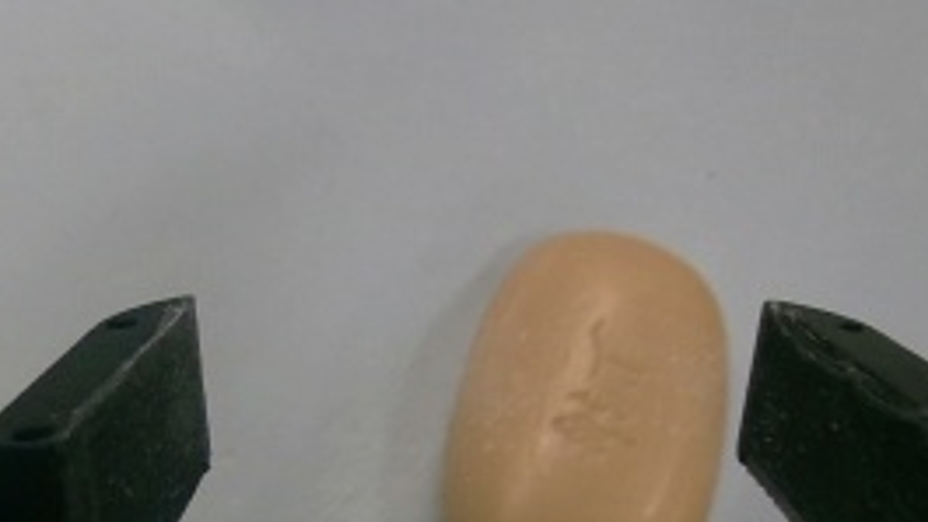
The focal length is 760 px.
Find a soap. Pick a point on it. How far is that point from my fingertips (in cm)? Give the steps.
Where the fingertips would meet: pixel (461, 331), depth ≈ 10.8 cm
Soap: pixel (590, 429), depth ≈ 15.7 cm
Ahead = object depth - fingertip depth = 15.7 - 10.8 = 4.9 cm
Right of the fingertips ≈ 2.9 cm
Down from the fingertips ≈ 1.8 cm
Straight-line distance = √(ahead² + right² + down²) = √(4.9² + 2.9² + 1.8²) = 6.0 cm
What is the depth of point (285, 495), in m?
0.18
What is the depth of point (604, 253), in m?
0.18
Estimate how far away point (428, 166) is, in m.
0.21
